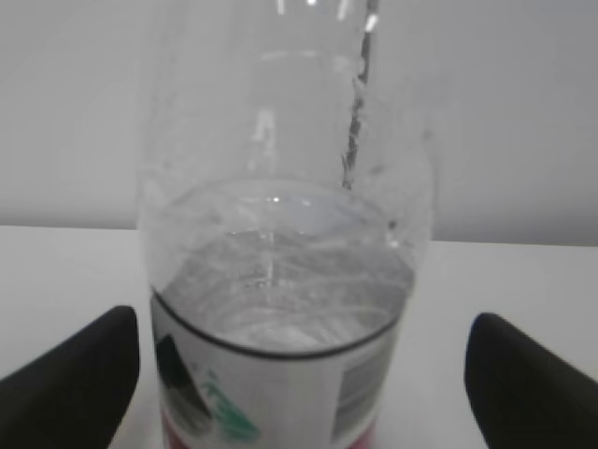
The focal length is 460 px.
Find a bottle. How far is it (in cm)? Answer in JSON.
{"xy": [287, 173], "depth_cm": 34.1}
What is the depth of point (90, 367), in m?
0.094
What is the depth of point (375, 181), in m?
0.351
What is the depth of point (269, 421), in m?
0.091
